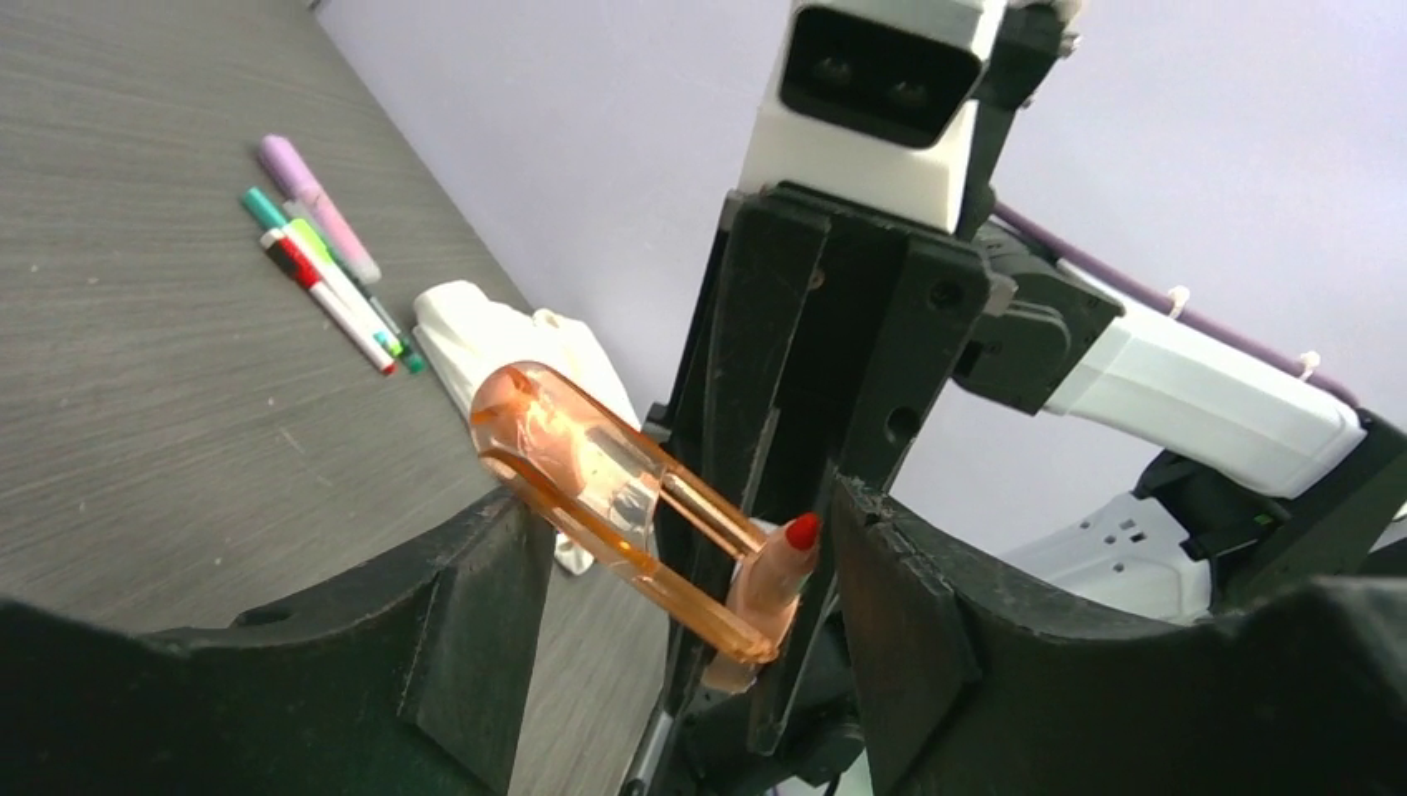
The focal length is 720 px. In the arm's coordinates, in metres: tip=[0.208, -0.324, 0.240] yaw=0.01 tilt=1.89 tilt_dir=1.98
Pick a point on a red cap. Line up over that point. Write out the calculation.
Red cap: pixel (803, 526)
Going straight down, the gripper lands at: (691, 488)
Error right in the picture: about 0.015 m
Error up in the picture: about -0.014 m
Picture right, in the arm's axes = (cos(yaw), sin(yaw)) = (cos(0.01), sin(0.01)) = (1.000, 0.010)
Picture up, in the arm's axes = (-sin(yaw), cos(yaw)) = (-0.010, 1.000)
Move = error right * picture right + error up * picture up = 0.015 * (1.000, 0.010) + (-0.014) * (-0.010, 1.000) = (0.015, -0.014) m
Target = tip + move = (0.208, -0.324) + (0.015, -0.014) = (0.223, -0.338) m
Length of the move = sqrt(0.015^2 + (-0.014)^2) = 0.021 m
Lined up before the move (within 0.02 m)? 0.021 >= 0.02, so no
